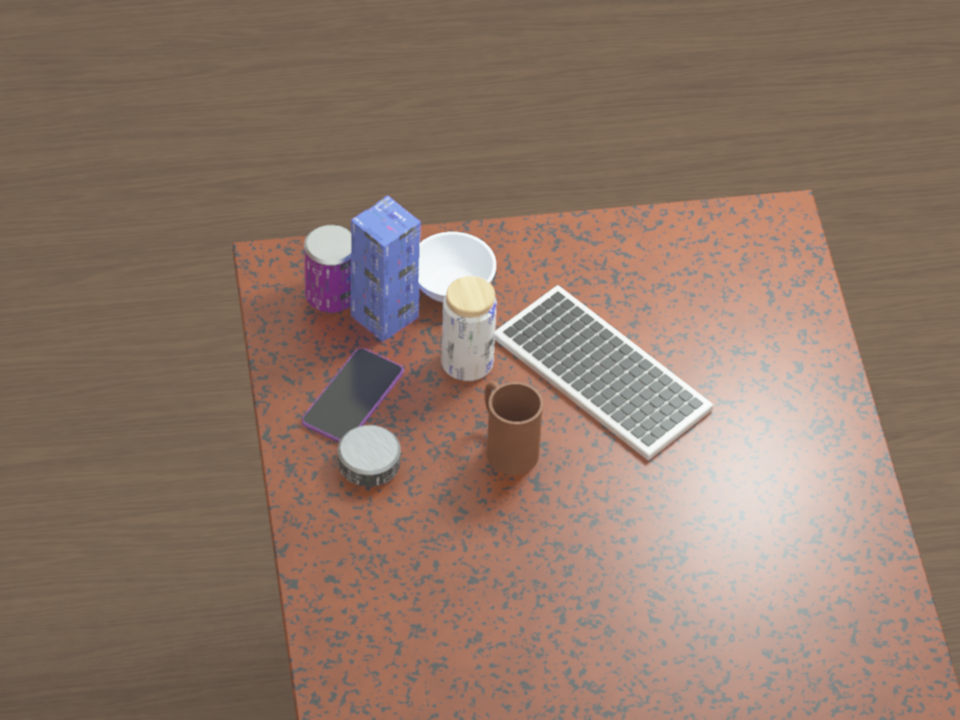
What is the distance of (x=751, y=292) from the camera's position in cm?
451.7

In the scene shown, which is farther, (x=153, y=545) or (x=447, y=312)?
(x=153, y=545)

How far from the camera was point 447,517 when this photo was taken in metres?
4.24

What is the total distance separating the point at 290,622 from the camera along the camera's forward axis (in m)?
4.12

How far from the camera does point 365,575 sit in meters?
4.18

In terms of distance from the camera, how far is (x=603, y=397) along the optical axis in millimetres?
4366

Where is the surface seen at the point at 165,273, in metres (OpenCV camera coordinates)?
(-0.557, -0.153, 5.606)

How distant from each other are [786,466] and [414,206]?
1570 millimetres

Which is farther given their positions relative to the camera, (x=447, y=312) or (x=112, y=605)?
(x=112, y=605)

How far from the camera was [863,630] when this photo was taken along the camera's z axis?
4144 millimetres

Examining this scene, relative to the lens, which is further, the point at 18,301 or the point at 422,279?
the point at 18,301

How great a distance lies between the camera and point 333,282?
14.482 feet

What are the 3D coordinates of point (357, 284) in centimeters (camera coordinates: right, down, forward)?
(-17.0, -10.5, 440.0)

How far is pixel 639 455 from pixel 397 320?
1.301 ft

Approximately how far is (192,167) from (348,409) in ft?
5.01

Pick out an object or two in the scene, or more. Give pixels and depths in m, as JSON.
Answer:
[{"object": "can", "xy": [328, 268], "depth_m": 4.391}, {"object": "phone", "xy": [352, 394], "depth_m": 4.363}]

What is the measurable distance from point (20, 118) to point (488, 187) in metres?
0.88

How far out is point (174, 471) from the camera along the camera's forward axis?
532.2 cm
